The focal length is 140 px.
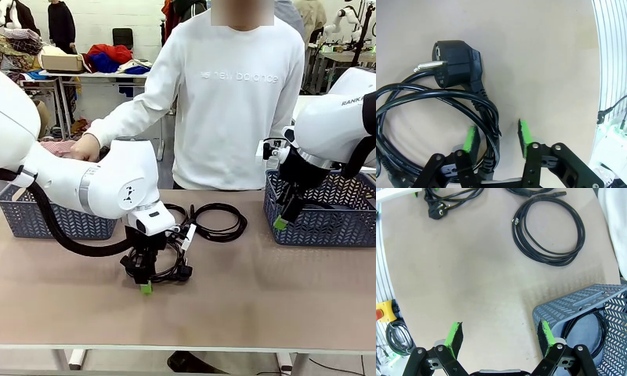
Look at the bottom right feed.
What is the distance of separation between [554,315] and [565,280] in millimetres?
125

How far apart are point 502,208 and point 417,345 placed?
0.393 m

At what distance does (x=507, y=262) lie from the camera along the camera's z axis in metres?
0.291

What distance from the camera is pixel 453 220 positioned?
27.4 cm

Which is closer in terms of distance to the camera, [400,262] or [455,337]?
[455,337]

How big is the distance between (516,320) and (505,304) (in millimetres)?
44

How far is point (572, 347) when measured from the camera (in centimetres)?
32.1

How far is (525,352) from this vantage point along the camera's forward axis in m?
0.316

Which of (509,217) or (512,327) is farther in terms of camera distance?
(512,327)

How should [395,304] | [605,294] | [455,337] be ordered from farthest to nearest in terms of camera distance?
[395,304] > [605,294] > [455,337]

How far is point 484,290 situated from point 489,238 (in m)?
0.110

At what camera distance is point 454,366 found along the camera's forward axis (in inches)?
2.84

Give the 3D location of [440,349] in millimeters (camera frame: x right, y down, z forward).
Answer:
(-42, 45, 85)

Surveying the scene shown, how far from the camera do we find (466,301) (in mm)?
295

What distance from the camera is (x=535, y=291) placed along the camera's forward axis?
11.88 inches

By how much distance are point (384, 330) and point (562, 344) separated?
65.0 cm

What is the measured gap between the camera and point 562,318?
0.185 metres

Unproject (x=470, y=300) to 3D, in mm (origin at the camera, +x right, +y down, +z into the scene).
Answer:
(-67, 33, 295)

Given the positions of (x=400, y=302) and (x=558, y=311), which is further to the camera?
(x=400, y=302)

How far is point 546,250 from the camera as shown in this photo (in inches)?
11.28

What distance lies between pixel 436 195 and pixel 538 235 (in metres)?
0.246

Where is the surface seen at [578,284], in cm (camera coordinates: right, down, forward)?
(18.4, -0.2, 30.7)

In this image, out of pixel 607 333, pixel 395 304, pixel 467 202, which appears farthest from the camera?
pixel 395 304
